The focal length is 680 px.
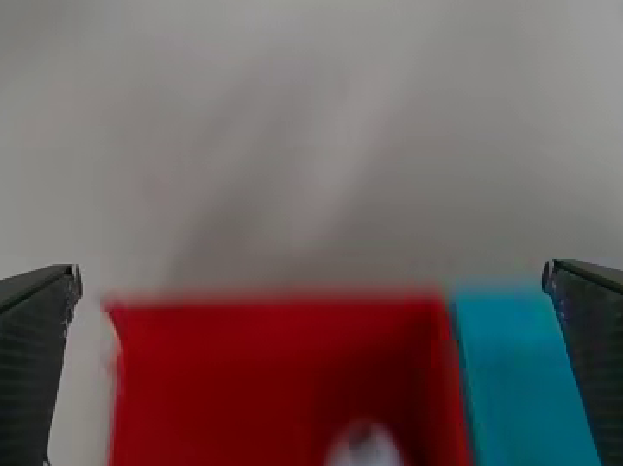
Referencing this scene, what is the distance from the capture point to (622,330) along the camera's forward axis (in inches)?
3.25

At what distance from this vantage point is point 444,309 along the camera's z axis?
151 millimetres

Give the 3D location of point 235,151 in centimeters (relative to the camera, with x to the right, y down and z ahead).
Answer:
(-2.4, -2.6, 21.6)

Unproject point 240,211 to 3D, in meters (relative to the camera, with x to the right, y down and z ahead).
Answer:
(-0.022, -0.007, 0.208)

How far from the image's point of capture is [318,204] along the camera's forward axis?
210 mm

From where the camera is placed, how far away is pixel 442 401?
148 mm

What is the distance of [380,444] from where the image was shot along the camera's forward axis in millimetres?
155

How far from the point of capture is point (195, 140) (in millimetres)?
217

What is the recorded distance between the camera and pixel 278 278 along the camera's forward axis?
0.196 m

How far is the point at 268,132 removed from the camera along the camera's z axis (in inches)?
8.66

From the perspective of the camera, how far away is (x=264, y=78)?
22.8 centimetres

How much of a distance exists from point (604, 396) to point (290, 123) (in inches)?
5.99

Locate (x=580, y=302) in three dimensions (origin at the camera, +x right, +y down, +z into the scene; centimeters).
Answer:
(3.6, 0.9, 9.3)
